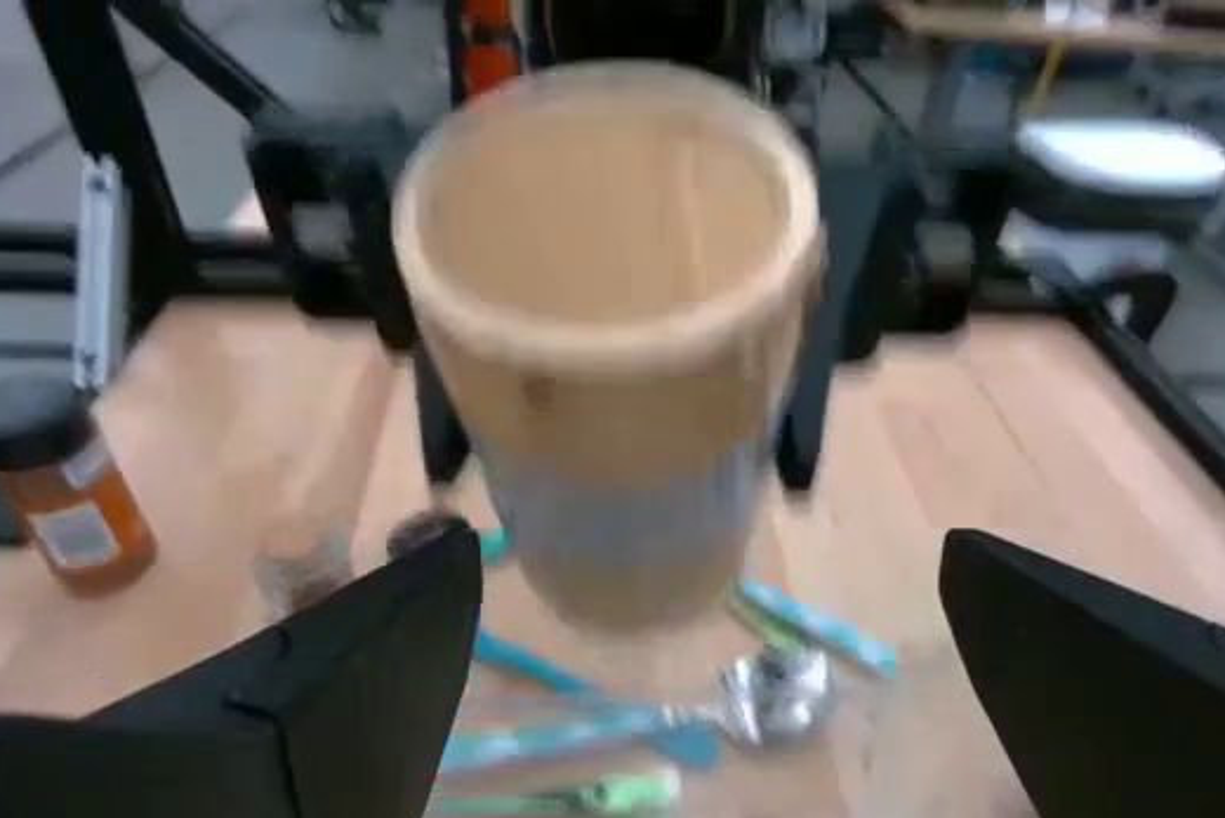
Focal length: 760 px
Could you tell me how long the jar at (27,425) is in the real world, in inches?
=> Roughly 4.3 in.
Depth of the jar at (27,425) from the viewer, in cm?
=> Roughly 31.5 cm.
